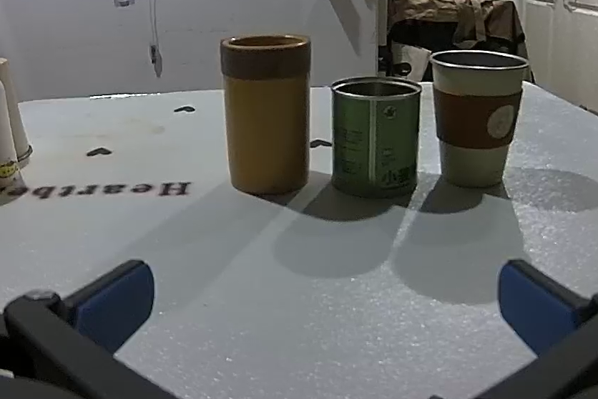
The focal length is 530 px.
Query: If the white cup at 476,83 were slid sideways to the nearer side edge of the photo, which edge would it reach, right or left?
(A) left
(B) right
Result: (B)
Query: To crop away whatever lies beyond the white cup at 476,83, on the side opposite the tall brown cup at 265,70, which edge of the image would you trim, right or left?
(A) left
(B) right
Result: (B)
